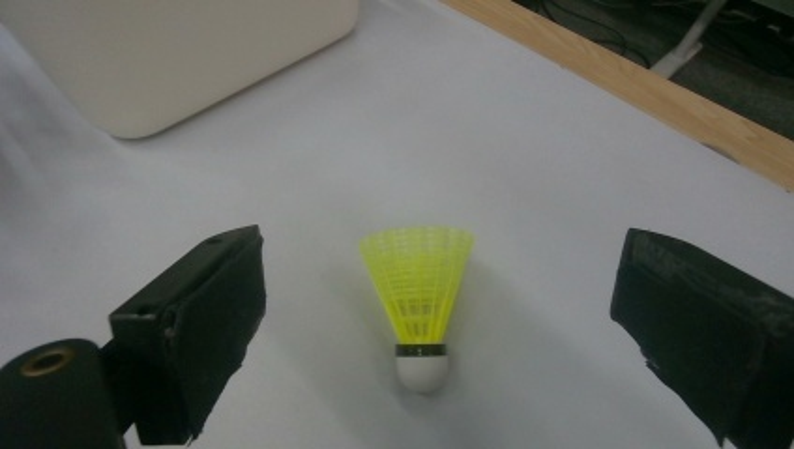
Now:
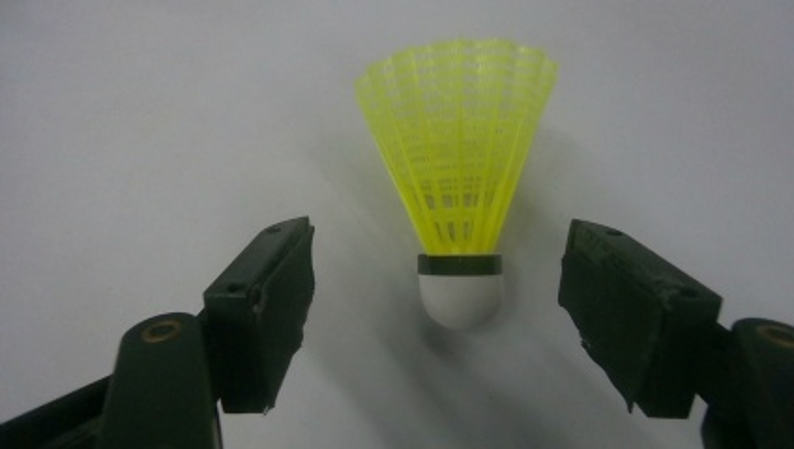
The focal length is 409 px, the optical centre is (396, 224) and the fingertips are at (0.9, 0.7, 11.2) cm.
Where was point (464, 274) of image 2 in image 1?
[424, 356]
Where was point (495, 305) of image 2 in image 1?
[444, 376]
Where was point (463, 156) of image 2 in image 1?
[422, 285]
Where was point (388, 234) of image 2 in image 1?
[376, 335]
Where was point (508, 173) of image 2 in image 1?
[447, 294]
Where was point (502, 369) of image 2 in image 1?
[451, 421]
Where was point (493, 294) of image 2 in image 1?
[442, 368]
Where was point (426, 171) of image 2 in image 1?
[400, 293]
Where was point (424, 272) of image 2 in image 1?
[399, 355]
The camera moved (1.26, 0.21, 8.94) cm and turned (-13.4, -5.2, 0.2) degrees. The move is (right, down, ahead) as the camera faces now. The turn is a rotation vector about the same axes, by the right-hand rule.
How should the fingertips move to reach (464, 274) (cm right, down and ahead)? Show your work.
Match in image 1: (424, 356)
Lens distortion: small
Without the rotation = (424, 356) rotated by (13.4, 5.2, -0.2) degrees = (460, 257)
Shift in y = 257 - 274 = -17 px
Pixels from centre = 257 - 224 = 33 px
Depth = (focal length * move down - pixels from centre * move ahead) / shift = (409 * 0.21 - 33 * 8.94) / (-17) = (85.89 - 295.02) / (-17) = -209.13 / (-17) = 12.3 cm
Right of the camera = (x - centre x) * depth / focal length = (464 - 396) * 12.3 / 409 = 2.0 cm
Down from the camera = (y - centre y) * depth / focal length = (274 - 224) * 12.3 / 409 = 1.5 cm
From the fingertips = (right, down, depth) - fingertips = (2.0, 1.5, 12.3) - (0.9, 0.7, 11.2) = (1.1, 0.8, 1.1) cm
Would the fingertips close on that exact spot? maybe
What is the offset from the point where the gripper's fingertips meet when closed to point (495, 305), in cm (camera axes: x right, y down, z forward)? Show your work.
Match in image 1: (444, 376)
Lens distortion: small
Without the rotation = (444, 376) rotated by (13.4, 5.2, -0.2) degrees = (479, 275)
Shift in y = 275 - 305 = -30 px
Pixels from centre = 275 - 224 = 51 px
Depth = (focal length * move down - pixels from centre * move ahead) / shift = (409 * 0.21 - 51 * 8.94) / (-30) = (85.89 - 455.94) / (-30) = -370.05 / (-30) = 12.3 cm
Right of the camera = (x - centre x) * depth / focal length = (495 - 396) * 12.3 / 409 = 3.0 cm
Down from the camera = (y - centre y) * depth / focal length = (305 - 224) * 12.3 / 409 = 2.4 cm
From the fingertips = (right, down, depth) - fingertips = (3.0, 2.4, 12.3) - (0.9, 0.7, 11.2) = (2.1, 1.7, 1.1) cm
Would the fingertips close on that exact spot? no
